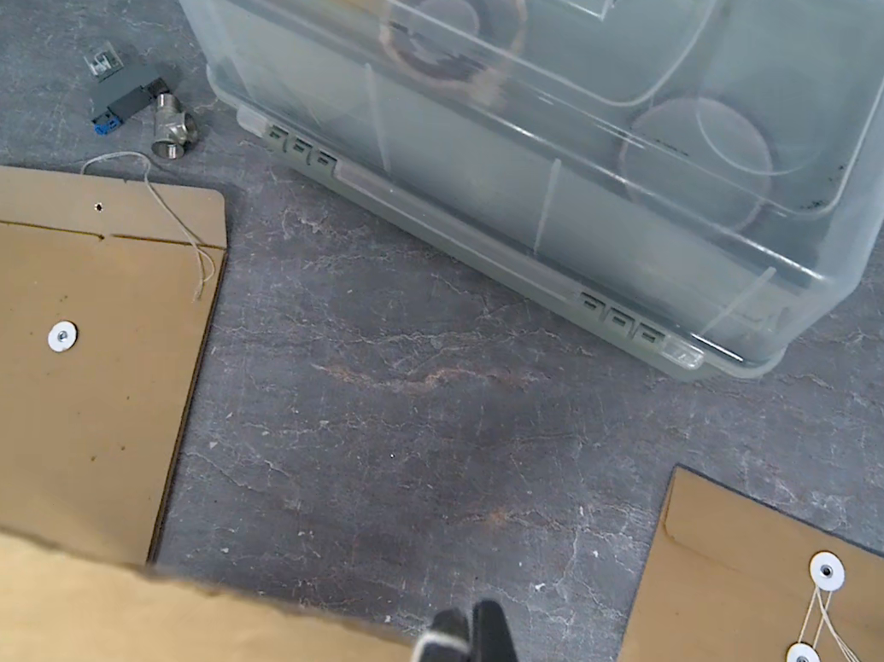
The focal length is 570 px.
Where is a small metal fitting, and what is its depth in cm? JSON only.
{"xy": [172, 134], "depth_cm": 51.2}
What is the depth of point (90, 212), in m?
0.502
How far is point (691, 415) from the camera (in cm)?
45.6
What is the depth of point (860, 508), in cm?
43.5
